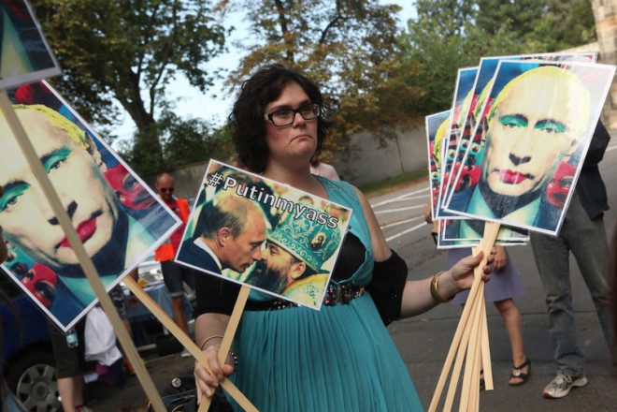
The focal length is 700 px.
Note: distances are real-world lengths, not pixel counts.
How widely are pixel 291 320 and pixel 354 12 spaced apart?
25.6 m

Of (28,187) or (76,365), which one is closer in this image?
(28,187)

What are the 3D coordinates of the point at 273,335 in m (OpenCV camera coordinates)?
(-0.11, 0.42, 2.25)

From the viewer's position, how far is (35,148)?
2.16m

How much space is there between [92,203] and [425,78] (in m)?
32.1

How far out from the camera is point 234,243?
7.17 ft

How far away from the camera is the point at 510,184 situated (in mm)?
2715

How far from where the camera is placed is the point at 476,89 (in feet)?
9.58

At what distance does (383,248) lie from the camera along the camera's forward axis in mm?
2557

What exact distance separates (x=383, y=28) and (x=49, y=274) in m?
26.1

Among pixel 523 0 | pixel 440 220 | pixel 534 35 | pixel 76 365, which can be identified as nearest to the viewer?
pixel 440 220

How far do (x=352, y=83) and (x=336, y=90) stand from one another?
690 mm

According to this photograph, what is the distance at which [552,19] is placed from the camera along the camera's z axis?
71812 millimetres

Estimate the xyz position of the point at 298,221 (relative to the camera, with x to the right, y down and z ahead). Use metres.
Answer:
(-0.03, 0.05, 2.21)

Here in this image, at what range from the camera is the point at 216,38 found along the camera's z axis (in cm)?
2825

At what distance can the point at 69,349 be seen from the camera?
16.9ft

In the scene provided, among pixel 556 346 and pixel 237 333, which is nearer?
pixel 237 333

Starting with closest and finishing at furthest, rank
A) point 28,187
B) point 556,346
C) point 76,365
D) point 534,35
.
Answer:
point 28,187
point 556,346
point 76,365
point 534,35

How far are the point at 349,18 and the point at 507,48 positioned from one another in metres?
22.0

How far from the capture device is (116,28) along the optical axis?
2348cm

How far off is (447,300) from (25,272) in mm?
1437

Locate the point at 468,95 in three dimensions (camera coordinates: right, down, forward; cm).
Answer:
(69, -47, 299)
